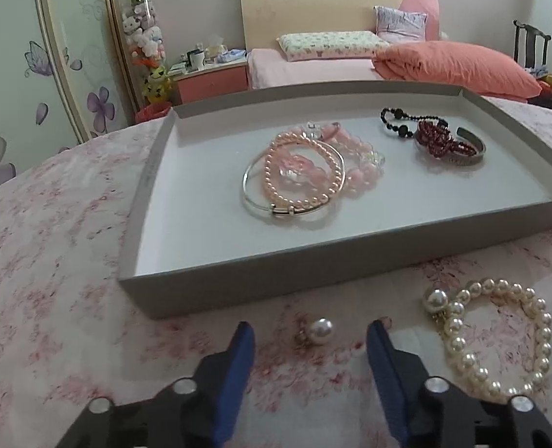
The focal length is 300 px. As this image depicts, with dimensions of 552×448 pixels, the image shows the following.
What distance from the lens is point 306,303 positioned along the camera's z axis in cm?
14.0

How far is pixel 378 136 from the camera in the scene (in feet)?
0.81

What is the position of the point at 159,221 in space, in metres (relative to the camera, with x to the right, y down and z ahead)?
(-0.077, -0.003, 0.188)

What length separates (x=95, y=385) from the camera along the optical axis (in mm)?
116

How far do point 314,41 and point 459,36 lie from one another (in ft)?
4.82

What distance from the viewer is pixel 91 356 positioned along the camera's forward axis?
0.13 metres

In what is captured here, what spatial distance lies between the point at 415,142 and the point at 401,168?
0.05m

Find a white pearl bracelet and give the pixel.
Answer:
[492, 333]

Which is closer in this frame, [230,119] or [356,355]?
[356,355]

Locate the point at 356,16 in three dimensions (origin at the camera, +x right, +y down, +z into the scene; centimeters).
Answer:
(51.5, -151.6, 171.9)

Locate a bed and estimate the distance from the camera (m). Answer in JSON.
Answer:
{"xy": [386, 61], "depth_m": 1.246}

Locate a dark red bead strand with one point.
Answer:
(441,138)

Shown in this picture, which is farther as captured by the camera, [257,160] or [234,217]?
[257,160]

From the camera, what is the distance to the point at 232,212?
192mm

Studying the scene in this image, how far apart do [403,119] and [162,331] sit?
0.912ft

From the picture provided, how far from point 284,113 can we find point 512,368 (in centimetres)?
27.4

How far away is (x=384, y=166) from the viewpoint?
0.21 meters

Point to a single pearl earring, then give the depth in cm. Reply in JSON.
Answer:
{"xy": [320, 330], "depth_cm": 12.0}

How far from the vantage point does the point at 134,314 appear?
0.15 metres

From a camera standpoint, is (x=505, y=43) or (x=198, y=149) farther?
(x=505, y=43)

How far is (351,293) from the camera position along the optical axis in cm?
14.0

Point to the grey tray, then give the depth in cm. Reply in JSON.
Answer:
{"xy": [361, 259], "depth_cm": 13.1}
